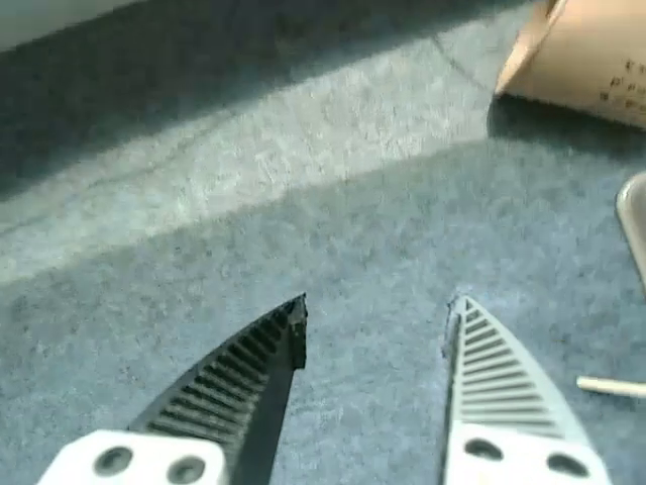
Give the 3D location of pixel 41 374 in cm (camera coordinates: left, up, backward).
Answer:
(16.7, -7.8, -27.1)

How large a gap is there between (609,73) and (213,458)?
0.692 feet

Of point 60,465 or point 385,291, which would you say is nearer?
point 60,465

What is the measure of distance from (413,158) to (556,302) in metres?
0.10

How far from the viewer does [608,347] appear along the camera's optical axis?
219 millimetres

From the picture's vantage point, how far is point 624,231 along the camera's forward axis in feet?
0.73

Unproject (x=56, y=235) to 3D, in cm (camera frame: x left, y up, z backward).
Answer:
(16.3, 0.4, -27.9)

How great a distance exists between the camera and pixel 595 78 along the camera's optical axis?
0.20m

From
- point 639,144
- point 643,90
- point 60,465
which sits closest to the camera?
point 60,465

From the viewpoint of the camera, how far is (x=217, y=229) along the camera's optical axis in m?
0.26

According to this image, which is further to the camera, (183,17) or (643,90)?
(183,17)

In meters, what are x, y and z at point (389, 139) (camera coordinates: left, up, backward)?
(-0.036, 0.057, -0.252)

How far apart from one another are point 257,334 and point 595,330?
0.18m

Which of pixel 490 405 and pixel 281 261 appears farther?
pixel 281 261

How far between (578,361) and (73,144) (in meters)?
0.31

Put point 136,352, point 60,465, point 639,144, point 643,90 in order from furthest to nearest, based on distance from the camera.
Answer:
point 136,352, point 639,144, point 643,90, point 60,465

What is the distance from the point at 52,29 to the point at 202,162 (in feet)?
0.48

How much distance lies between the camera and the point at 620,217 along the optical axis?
0.23 meters

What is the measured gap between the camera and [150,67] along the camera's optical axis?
28.3cm

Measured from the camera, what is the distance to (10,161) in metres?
0.29

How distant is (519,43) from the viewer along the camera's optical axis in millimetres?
239

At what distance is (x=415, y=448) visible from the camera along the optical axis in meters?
0.23

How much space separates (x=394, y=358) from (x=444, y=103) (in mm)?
139
